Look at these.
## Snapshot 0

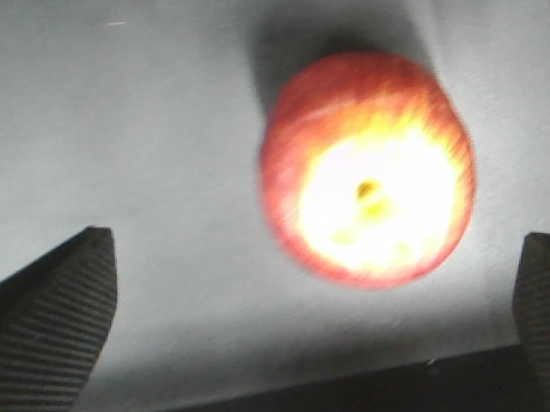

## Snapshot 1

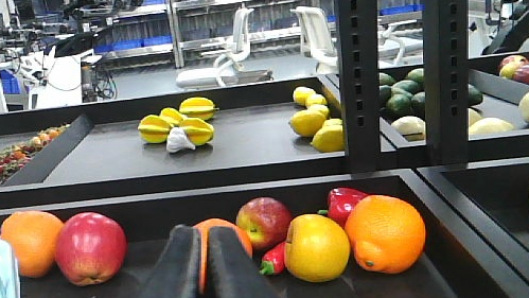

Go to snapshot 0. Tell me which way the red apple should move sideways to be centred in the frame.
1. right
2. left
2. left
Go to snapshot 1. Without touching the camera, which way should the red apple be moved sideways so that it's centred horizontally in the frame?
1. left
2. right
2. right
